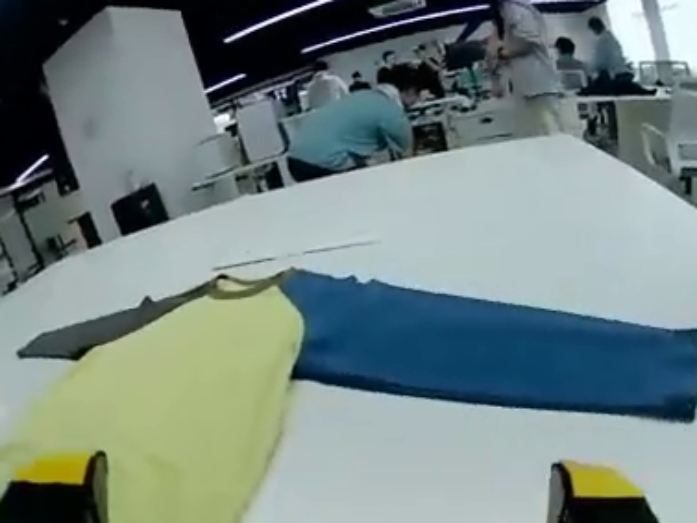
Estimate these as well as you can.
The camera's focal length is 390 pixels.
(1) what depth is the dark grey sleeve seen at (89, 337) at
Solution: Roughly 50.3 centimeters
(2) depth of the blue sleeve seen at (485, 344)
Solution: Roughly 27.3 centimeters
(3) What is the depth separation between the surface at (389, 233) and the surface at (89, 109), the farther of the two?
Solution: Roughly 195.2 centimeters
(4) which is deeper the surface at (635, 207) or the surface at (132, 170)
Solution: The surface at (132, 170)
(5) Along the viewing direction, how far away is the surface at (636, 438)?
Solution: Roughly 15.4 centimeters
(6) Based on this photo, what's the distance between the dark grey sleeve seen at (89, 337) and the surface at (553, 122)?
Solution: Roughly 214.4 centimeters
(7) In this picture, how far from the camera is the surface at (457, 346)?
Solution: Roughly 28.1 centimeters
